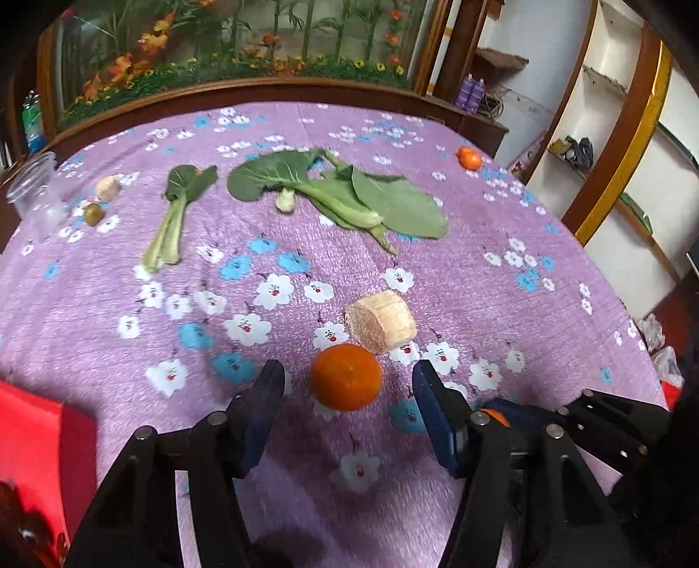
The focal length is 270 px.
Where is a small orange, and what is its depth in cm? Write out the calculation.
Position in the image: (345, 373)
Edges: (310, 377), (381, 377)
Apparent size = 381 - 310 = 71 px
Actual size ≈ 3.3 cm
Distance = focal length × actual size / apparent size = 270 × 3.3 / 71 = 12.5 cm
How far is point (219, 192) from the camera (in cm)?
22.0
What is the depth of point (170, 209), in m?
0.189
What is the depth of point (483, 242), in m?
0.249
